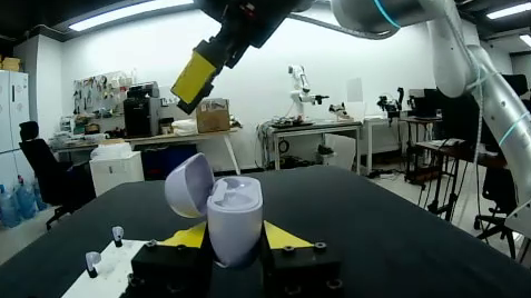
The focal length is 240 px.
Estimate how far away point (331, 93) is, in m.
3.08
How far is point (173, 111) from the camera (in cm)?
300.1
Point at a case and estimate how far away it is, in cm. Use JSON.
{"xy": [233, 219], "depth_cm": 9.5}
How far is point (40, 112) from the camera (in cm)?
250.6
